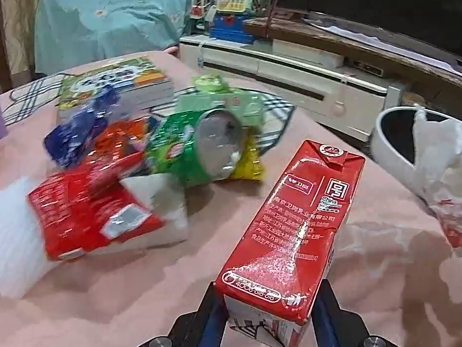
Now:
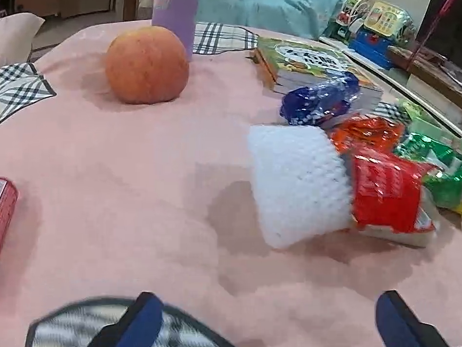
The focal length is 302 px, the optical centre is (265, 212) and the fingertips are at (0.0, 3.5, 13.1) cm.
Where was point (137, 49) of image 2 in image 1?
out of view
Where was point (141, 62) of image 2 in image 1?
out of view
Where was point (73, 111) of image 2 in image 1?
out of view
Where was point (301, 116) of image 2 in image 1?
[65, 153]
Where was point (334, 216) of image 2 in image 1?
[32, 258]
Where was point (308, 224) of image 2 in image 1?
[18, 271]
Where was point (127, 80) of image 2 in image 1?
out of view
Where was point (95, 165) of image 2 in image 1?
out of view
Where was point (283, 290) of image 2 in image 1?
[30, 330]
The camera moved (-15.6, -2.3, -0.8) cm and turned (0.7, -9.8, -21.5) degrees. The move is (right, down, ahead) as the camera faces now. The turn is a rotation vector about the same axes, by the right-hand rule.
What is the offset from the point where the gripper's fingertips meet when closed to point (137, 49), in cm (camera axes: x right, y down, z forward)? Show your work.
Match in image 1: out of view, so can't triangulate
Estimated depth ≈ 24.7 cm
Right of the camera ≈ -12.7 cm
Down from the camera ≈ -16.2 cm
Offset = (right, down, depth) − fingertips = (-12.7, -16.2, 24.7) − (0.0, 3.5, 13.1) = (-12.7, -19.7, 11.6) cm
Would the fingertips close on that exact spot? no
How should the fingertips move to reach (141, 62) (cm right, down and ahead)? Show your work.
Match in image 1: out of view, so can't triangulate
Estimated depth ≈ 25.1 cm
Right of the camera ≈ -12.2 cm
Down from the camera ≈ -14.7 cm
Offset = (right, down, depth) − fingertips = (-12.2, -14.7, 25.1) − (0.0, 3.5, 13.1) = (-12.2, -18.2, 12.0) cm
Would the fingertips close on that exact spot? no
